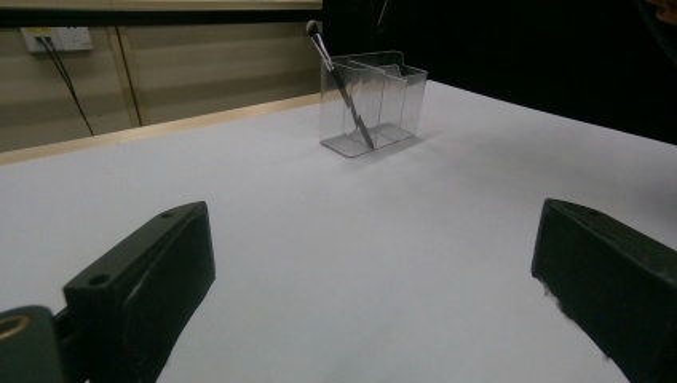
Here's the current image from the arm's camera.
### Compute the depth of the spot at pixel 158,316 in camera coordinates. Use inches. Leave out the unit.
2.6

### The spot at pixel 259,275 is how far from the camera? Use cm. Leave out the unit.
23.8

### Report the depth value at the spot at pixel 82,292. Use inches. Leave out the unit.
2.2

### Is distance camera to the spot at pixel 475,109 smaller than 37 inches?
yes

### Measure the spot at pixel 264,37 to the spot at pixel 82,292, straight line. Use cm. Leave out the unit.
171.8

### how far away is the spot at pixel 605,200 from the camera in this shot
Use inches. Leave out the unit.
14.0

